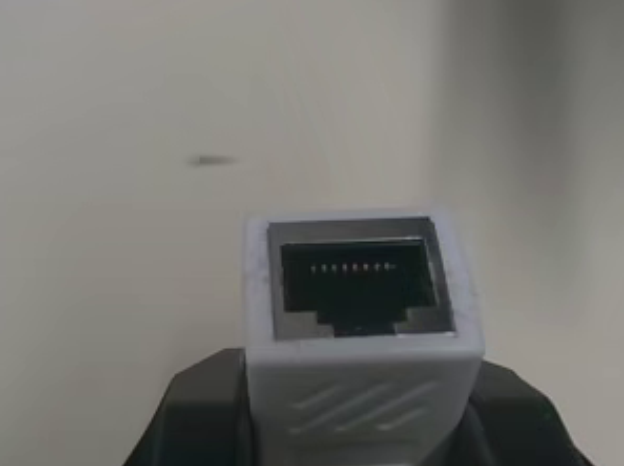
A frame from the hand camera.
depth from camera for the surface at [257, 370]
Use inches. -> Its depth is about 2.9 inches.
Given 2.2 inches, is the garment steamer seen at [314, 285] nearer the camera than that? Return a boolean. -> I don't see a garment steamer.
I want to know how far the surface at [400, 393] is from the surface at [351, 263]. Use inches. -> ~0.5 inches
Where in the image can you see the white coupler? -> [356, 343]
